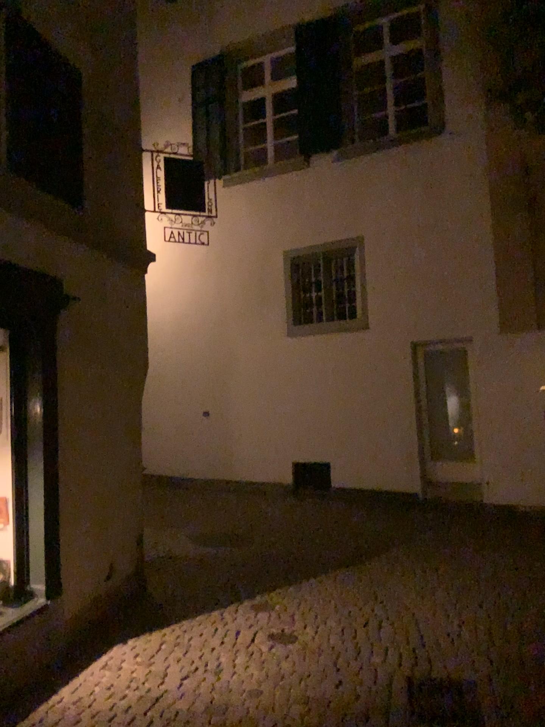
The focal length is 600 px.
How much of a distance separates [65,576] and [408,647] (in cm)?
228

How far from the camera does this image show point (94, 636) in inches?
161

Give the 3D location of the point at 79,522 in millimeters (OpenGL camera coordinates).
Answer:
(-1334, -1160, -4188)

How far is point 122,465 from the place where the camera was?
4.89m

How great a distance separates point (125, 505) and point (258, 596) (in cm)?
130

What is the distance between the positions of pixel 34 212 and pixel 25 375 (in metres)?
1.03

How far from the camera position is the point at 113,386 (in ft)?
15.8

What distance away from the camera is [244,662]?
147 inches

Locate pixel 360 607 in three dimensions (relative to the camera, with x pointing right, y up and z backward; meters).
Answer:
(0.67, -1.89, -4.51)

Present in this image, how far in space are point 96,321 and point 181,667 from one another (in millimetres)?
2476

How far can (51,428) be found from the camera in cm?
390

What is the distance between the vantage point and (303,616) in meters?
4.39

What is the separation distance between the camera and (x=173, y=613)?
4516mm

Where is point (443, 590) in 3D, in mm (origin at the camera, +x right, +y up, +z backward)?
(1366, -1871, -4797)

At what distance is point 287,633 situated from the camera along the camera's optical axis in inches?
162

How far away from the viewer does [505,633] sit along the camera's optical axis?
409cm
